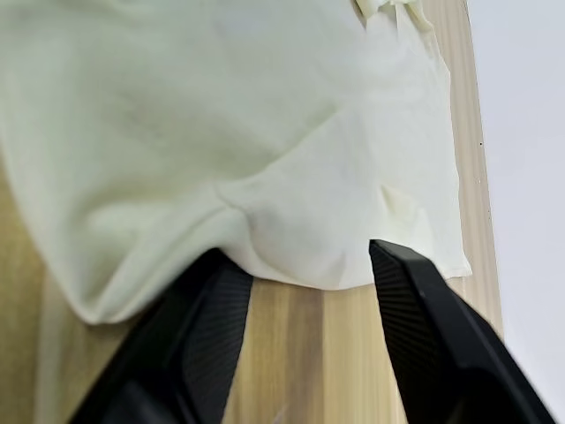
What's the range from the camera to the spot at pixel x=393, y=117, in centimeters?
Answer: 22.0 cm
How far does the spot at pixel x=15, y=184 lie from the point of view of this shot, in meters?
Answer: 0.077 m
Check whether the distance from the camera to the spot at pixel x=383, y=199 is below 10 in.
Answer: yes
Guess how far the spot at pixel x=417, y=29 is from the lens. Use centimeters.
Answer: 31.4 cm
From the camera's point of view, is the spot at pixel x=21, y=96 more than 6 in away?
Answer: no
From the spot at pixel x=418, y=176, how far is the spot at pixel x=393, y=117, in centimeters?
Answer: 5.8 cm
